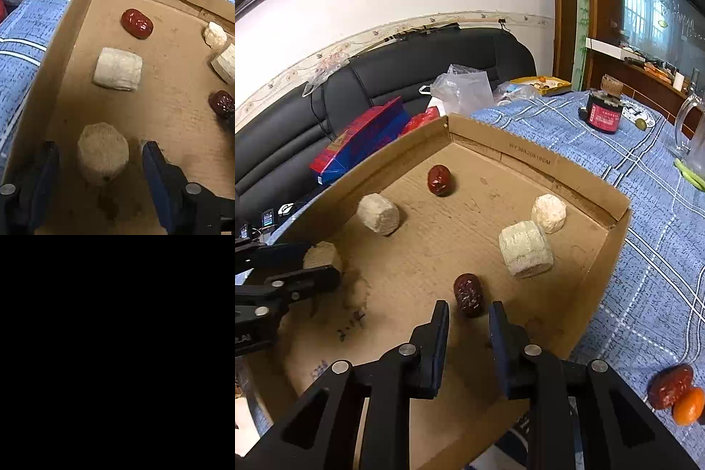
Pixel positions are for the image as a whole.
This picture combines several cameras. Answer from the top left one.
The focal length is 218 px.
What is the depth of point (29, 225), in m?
0.06
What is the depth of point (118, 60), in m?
0.14
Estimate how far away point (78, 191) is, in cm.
12.3
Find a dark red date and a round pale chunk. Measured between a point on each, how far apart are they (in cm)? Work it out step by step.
Dark red date: pixel (223, 103), depth ~ 16.1 cm
Round pale chunk: pixel (102, 153), depth ~ 11.5 cm
Gap across the image ~ 10.4 cm
Depth gap = 16.1 - 11.5 = 4.6 cm
Straight-line distance = sqrt(gap across the image**2 + depth gap**2) = sqrt(10.4**2 + 4.6**2) = 11.4 cm
